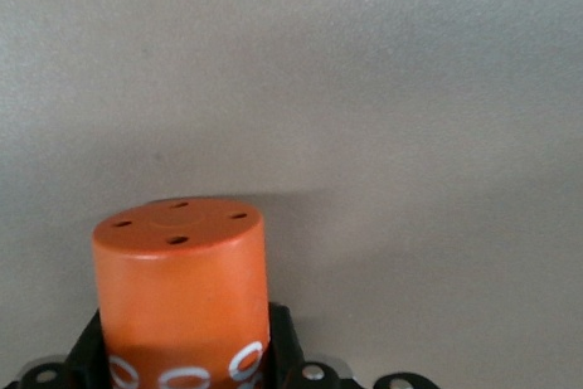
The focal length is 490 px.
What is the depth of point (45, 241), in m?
0.153
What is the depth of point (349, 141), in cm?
14.7
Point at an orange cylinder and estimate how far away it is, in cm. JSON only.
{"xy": [180, 263], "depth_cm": 11.3}
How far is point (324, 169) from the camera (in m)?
0.149
